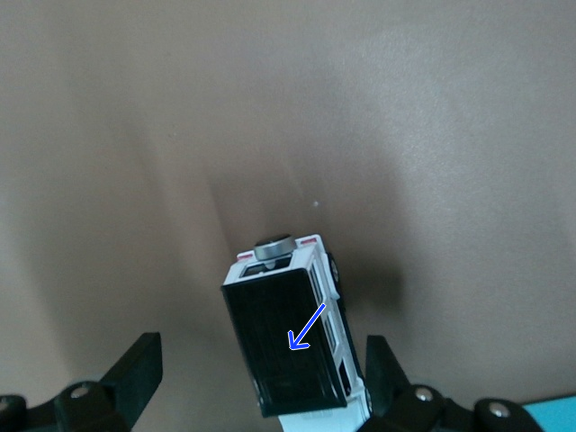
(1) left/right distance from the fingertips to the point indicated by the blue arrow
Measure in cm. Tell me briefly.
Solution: 1.1 centimetres to the right, more or less.
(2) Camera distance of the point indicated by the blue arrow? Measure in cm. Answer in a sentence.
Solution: I'd say 14.7 centimetres.
